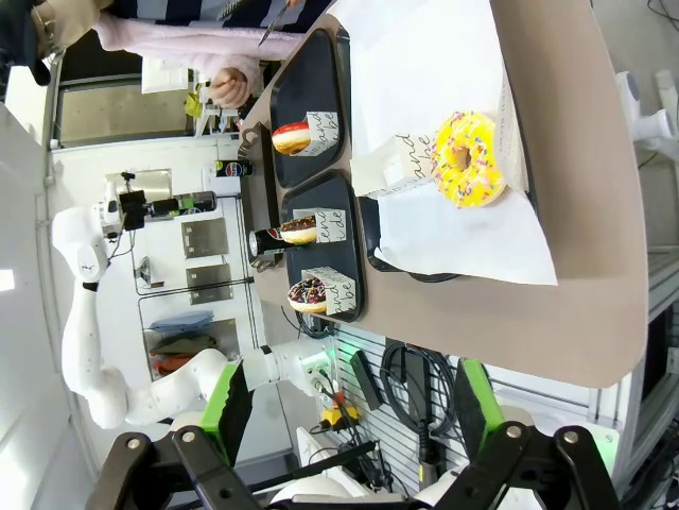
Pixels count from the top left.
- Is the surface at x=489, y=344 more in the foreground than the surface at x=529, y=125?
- no
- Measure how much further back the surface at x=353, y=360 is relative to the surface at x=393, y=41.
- about 487 mm
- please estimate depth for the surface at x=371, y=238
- about 537 mm
